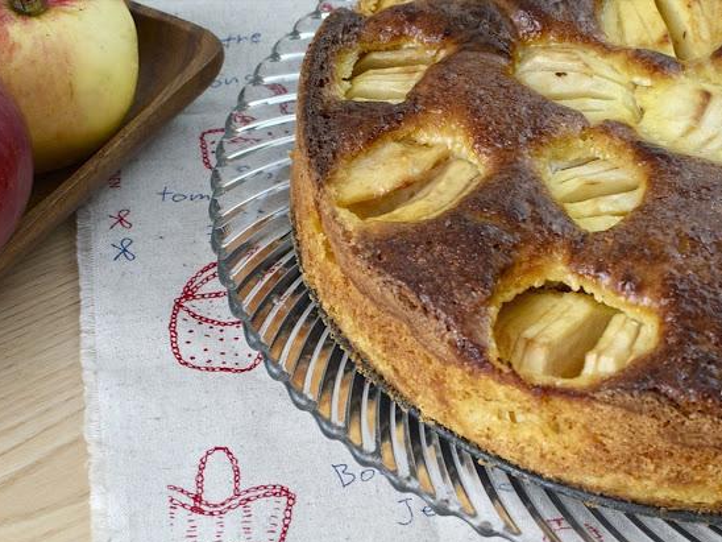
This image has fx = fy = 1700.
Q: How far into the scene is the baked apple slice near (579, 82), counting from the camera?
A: Approximately 64.3 cm.
